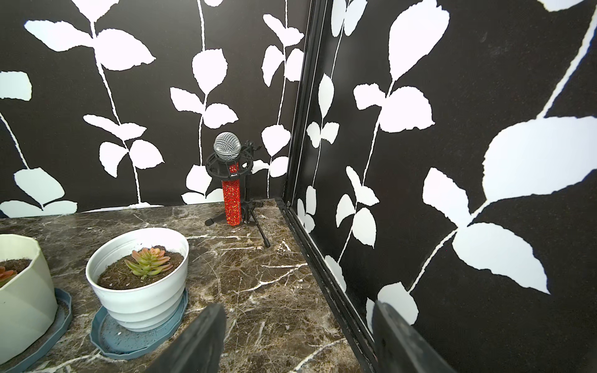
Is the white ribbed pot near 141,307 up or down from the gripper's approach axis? down
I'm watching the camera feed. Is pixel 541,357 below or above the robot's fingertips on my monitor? below
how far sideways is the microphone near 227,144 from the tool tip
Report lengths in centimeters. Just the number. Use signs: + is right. -13.5
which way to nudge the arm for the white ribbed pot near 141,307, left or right left
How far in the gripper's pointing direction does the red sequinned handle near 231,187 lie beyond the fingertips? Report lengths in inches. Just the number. 14.3
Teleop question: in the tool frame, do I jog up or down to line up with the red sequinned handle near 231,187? down
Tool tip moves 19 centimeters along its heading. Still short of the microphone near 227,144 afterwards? yes
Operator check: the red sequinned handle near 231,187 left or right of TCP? left
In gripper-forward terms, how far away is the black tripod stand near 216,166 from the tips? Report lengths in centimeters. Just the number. 33.7
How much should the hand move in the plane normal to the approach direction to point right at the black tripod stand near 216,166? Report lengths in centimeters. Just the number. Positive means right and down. (-16.4, 5.9)
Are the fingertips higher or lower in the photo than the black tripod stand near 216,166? lower
